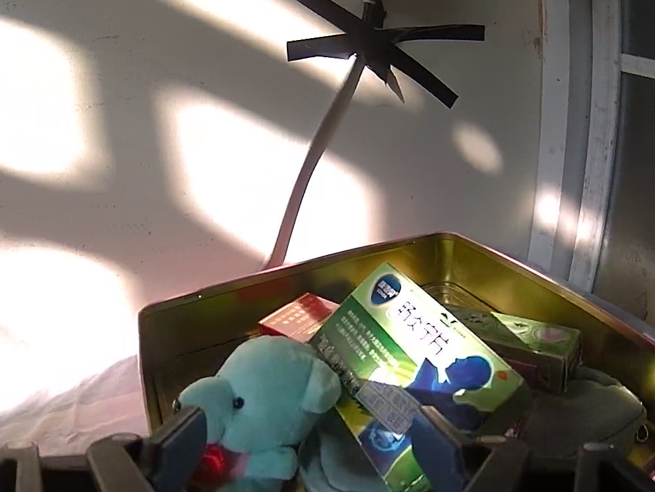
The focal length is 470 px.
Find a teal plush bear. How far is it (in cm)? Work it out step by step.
Location: (274, 388)
Edge pixels: (186, 387), (297, 463)
Size in pixels = sqrt((297 - 186)**2 + (463 - 387)**2) = 135 px
Actual size ~ 6.8 cm
Depth = focal length * actual size / size in pixels = 470 * 6.8 / 135 = 23.7 cm
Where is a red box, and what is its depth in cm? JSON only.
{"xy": [303, 316], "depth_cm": 37.1}
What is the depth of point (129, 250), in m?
0.394
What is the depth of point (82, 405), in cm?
36.2
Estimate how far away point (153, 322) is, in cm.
36.7
